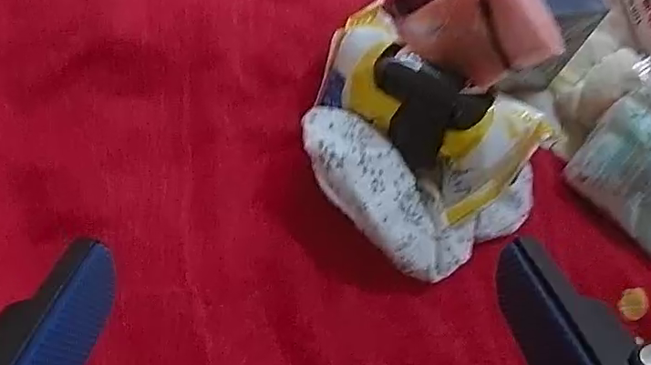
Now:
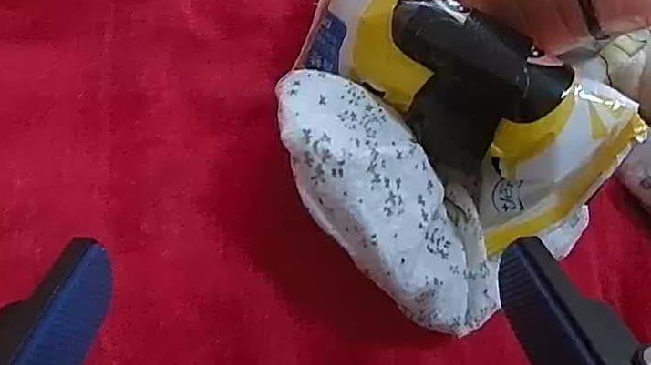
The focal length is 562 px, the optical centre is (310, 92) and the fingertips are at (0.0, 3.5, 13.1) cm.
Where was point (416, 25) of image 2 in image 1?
[387, 74]
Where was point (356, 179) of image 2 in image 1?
[351, 169]
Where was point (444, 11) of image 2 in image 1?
[405, 64]
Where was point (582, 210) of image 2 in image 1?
[519, 192]
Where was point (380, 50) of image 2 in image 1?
[367, 91]
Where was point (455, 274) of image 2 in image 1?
[425, 235]
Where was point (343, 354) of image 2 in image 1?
[352, 293]
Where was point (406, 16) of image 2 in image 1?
[381, 69]
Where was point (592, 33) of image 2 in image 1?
[507, 70]
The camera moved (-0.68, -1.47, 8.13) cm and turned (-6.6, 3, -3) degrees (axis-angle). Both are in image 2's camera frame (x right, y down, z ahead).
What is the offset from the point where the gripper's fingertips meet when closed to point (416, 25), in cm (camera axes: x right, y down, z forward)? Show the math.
Match in image 1: (387, 74)
Lens distortion: small
Corrected for the turn = (387, 74) rotated by (6.6, -3, 3) degrees = (360, 12)
Parallax in x = 360 − 416 = -56 px
Pixels from centre = 360 − 310 = 50 px
Depth = (focal length × move right − pixels from centre × move ahead) / parallax = (562 × (-0.68) − 50 × 8.13) / (-56) = (-382.16 − 406.5) / (-56) = -788.66 / (-56) = 14.1 cm
Right of the camera = (x − centre x) × depth / focal length = (416 − 310) × 14.1 / 562 = 2.7 cm
Down from the camera = (y − centre y) × depth / focal length = (25 − 92) × 14.1 / 562 = -1.7 cm
Offset = (right, down, depth) − fingertips = (2.7, -1.7, 14.1) − (0.0, 3.5, 13.1) = (2.7, -5.2, 1.0) cm
Between the fingers? no
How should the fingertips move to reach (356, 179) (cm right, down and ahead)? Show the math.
Match in image 1: (351, 169)
Lens distortion: small
Corrected for the turn = (351, 169) rotated by (6.6, -3, 3) degrees = (319, 105)
Parallax in y = 105 − 179 = -74 px
Pixels from centre = 105 − 92 = 13 px
Depth = (focal length × move down − pixels from centre × move ahead) / parallax = (562 × (-1.47) − 13 × 8.13) / (-74) = (-826.14 − 105.69) / (-74) = -931.83 / (-74) = 12.6 cm
Right of the camera = (x − centre x) × depth / focal length = (356 − 310) × 12.6 / 562 = 1.0 cm
Down from the camera = (y − centre y) × depth / focal length = (179 − 92) × 12.6 / 562 = 2.0 cm
Offset = (right, down, depth) − fingertips = (1.0, 2.0, 12.6) − (0.0, 3.5, 13.1) = (1.0, -1.5, -0.5) cm
Between the fingers? maybe
